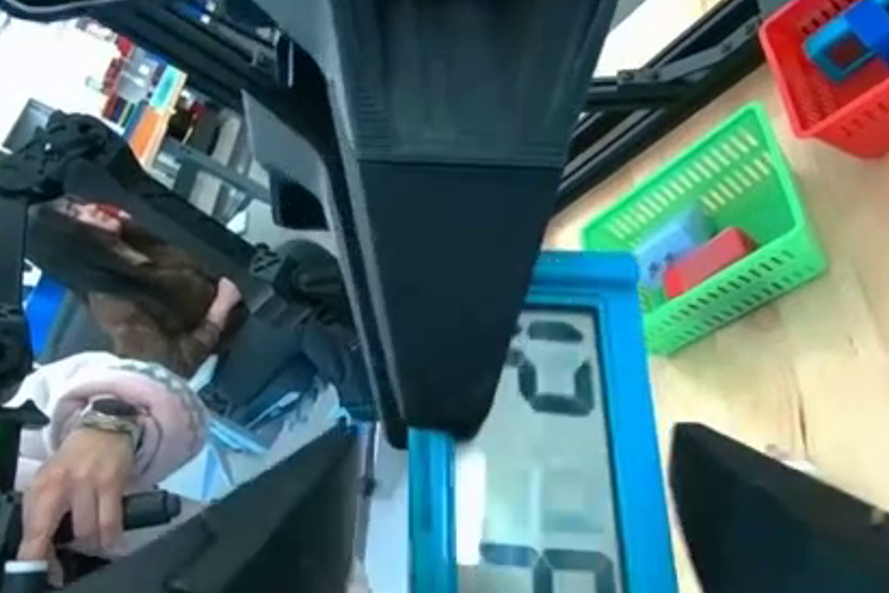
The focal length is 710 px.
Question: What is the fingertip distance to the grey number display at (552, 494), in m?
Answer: roughly 0.011m

